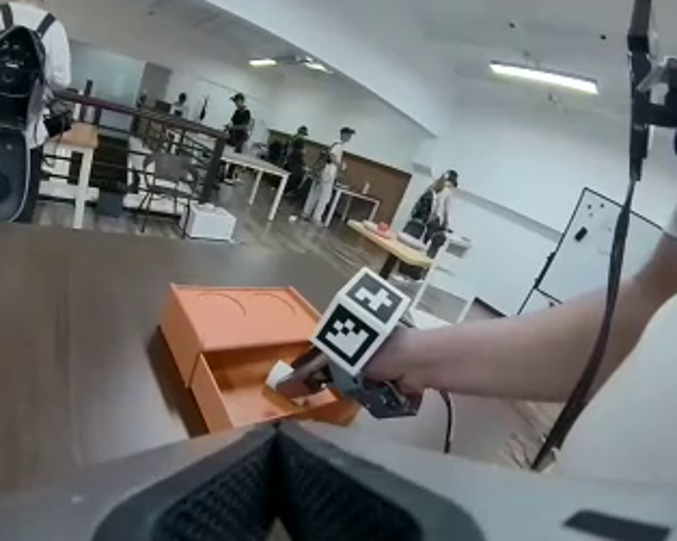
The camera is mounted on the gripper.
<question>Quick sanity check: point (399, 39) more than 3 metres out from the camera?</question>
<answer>Yes</answer>
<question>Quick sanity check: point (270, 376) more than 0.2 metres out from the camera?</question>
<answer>Yes</answer>
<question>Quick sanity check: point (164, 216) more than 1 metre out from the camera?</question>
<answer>Yes</answer>
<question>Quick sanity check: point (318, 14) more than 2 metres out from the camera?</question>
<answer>Yes</answer>
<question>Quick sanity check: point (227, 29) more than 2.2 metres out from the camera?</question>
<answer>Yes</answer>
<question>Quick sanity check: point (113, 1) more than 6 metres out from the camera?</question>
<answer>No</answer>
